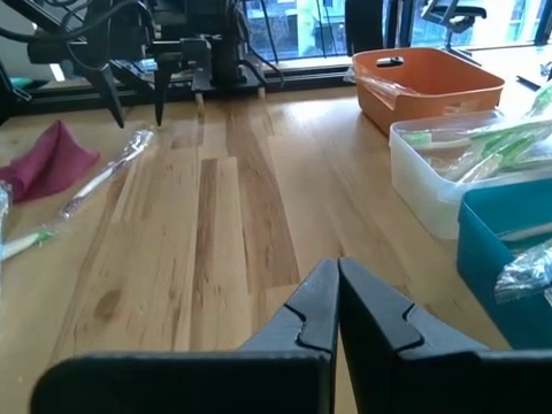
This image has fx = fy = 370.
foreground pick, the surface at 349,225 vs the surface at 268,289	the surface at 268,289
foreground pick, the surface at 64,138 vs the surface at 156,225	the surface at 156,225
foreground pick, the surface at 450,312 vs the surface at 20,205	the surface at 450,312
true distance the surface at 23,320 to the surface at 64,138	0.25 meters
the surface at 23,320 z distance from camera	0.30 meters
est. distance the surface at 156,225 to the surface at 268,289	0.14 meters
